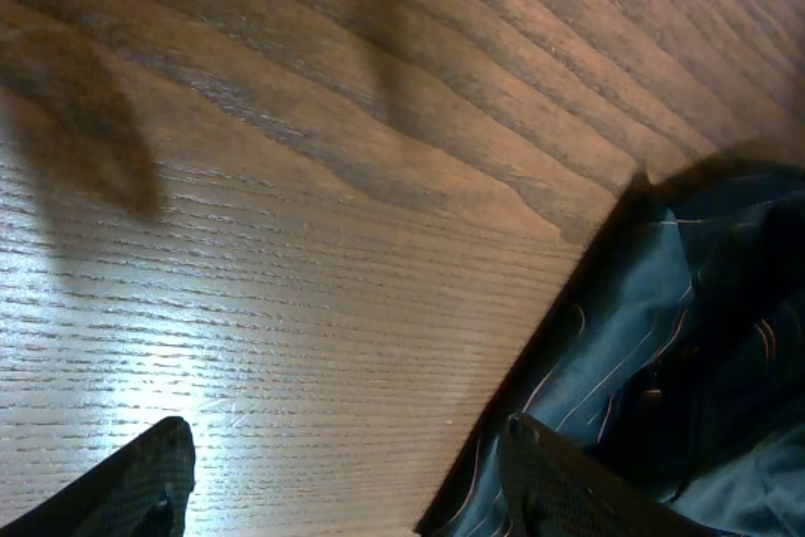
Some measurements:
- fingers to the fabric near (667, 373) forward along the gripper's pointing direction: 0.100 meters
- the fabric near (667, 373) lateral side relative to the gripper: right
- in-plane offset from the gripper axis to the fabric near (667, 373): right: 0.141 meters / down: 0.062 meters
